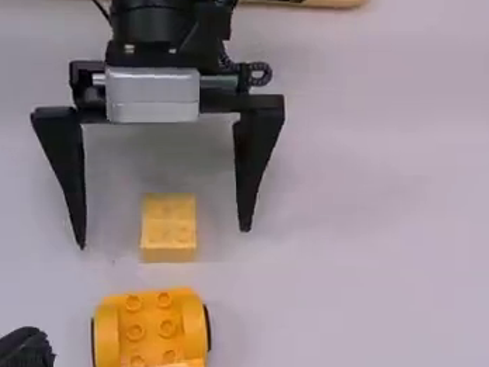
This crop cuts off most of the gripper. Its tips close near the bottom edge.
Operator: Project the fingertip-to-studded yellow block located at (169, 214) vector onto the approach axis: how long is it (centimeters)? Leave out the unit.
Robot: 21.8
Operator: Quick one: lateral offset from the jaws to the studded yellow block located at (169, 214) (centimeters)? Leave out the unit. Use signs: + is right.
Robot: -9.0
